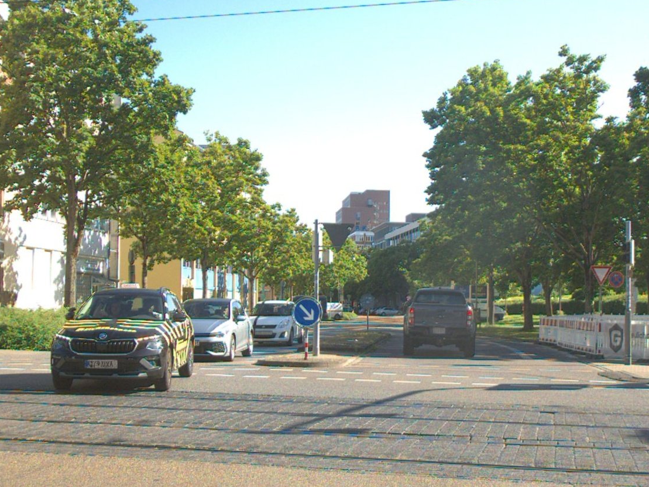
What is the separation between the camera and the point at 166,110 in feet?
116

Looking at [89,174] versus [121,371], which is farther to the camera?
[89,174]

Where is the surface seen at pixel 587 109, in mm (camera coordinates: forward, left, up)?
(41031, -11386, 5513)

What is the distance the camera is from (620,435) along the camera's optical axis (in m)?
9.81

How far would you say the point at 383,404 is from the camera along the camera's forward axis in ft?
42.2

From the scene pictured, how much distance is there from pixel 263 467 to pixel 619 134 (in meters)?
35.4

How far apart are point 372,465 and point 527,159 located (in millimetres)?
37067

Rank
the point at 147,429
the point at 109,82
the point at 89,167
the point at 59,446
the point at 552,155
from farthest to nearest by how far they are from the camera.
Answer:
the point at 552,155 → the point at 89,167 → the point at 109,82 → the point at 147,429 → the point at 59,446

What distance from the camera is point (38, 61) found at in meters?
31.1

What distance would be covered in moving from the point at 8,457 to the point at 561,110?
37632 millimetres

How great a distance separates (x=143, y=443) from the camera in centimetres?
903

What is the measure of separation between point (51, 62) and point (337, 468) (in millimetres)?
26618

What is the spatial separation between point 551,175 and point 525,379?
27.9 m

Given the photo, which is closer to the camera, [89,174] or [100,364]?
[100,364]

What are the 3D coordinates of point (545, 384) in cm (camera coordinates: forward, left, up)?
(1647, -387, -236)

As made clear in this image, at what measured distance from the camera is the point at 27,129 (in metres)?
38.9

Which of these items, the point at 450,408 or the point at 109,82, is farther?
the point at 109,82

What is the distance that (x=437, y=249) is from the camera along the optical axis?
202 ft

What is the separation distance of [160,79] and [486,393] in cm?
2406

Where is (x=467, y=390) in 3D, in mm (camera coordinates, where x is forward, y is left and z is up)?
(15258, -2331, -2269)

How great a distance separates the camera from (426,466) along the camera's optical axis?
7.88m

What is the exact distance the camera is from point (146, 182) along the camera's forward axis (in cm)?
3845

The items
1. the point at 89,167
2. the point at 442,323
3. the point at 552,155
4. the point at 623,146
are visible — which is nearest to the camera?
the point at 442,323
